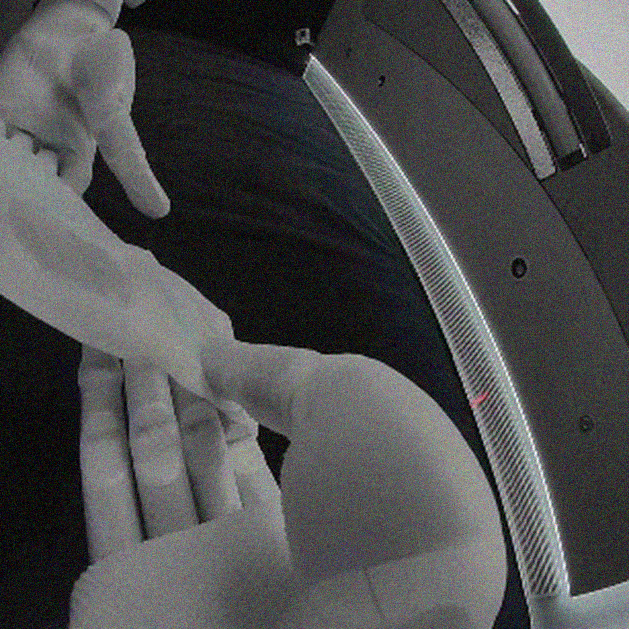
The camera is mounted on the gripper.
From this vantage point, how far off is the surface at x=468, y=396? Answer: Roughly 127.0 cm.
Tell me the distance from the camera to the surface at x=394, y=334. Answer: Roughly 116.1 cm.
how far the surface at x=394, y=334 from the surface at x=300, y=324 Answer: Roughly 47.6 cm.
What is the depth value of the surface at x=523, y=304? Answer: Roughly 112.3 cm.
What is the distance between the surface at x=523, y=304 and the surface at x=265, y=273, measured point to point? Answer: Roughly 118.1 cm.
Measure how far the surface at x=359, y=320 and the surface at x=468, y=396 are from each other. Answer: Roughly 71.3 cm.
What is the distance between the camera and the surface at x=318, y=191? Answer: Roughly 141.4 cm.
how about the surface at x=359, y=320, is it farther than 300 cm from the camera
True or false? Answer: False.
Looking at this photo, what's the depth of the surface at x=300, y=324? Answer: Roughly 88.9 cm.
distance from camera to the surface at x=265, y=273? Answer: Roughly 91.1 cm.
